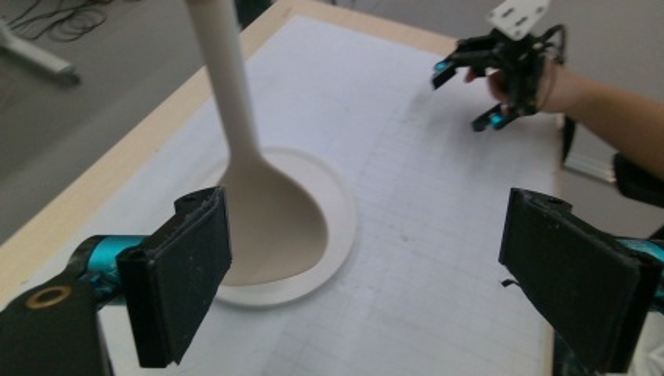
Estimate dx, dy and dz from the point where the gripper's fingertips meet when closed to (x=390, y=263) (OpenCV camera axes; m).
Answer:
(0.055, 0.077, 0.263)

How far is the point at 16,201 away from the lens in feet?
3.770

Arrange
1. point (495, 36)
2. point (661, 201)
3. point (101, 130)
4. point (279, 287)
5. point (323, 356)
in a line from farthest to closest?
point (101, 130) > point (661, 201) > point (495, 36) > point (279, 287) > point (323, 356)

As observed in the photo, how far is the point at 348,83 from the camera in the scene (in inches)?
21.76

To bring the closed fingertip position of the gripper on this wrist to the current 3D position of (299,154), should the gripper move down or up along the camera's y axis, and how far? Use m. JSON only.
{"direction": "up", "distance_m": 0.052}

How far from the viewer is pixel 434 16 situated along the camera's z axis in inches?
44.68

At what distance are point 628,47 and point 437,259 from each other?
109.2 cm

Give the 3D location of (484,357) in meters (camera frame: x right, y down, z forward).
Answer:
(0.147, 0.164, 0.326)

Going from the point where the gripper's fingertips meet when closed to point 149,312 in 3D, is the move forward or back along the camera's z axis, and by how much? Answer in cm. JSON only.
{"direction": "back", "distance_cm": 5.1}

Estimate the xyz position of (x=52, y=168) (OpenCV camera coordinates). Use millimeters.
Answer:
(-1021, -72, 1229)

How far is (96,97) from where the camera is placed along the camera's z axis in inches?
56.34

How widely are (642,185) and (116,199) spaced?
27.42 inches

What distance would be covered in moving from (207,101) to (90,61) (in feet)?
4.825

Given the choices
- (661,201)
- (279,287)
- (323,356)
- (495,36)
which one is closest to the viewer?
(323,356)

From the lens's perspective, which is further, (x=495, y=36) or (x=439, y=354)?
(x=495, y=36)

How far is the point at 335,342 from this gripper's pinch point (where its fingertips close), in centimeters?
25.6

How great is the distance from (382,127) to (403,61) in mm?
172

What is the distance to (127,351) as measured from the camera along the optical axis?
12.29 inches

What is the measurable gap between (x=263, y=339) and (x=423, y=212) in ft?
0.759

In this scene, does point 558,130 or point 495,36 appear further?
point 558,130

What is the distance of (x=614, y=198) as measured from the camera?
1.230 meters

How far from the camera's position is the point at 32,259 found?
371 mm

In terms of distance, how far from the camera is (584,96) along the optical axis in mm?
444

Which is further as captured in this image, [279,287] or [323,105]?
[323,105]

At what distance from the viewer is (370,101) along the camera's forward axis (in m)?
0.532

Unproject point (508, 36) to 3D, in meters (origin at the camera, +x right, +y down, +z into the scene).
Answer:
(0.211, -0.181, 0.404)

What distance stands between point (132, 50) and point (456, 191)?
1761mm
